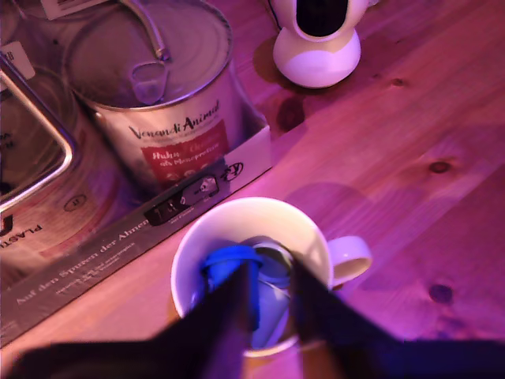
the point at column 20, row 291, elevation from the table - 4.6 centimeters
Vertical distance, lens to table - 25.1 centimeters
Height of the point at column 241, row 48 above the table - 0.0 centimeters
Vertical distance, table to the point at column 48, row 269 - 5.0 centimeters
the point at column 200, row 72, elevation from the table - 11.4 centimeters
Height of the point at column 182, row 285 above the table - 7.1 centimeters
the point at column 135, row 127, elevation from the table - 10.1 centimeters
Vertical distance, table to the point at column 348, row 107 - 0.0 centimeters
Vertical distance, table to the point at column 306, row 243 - 6.7 centimeters
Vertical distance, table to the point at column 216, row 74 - 11.4 centimeters
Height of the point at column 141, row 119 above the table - 10.6 centimeters
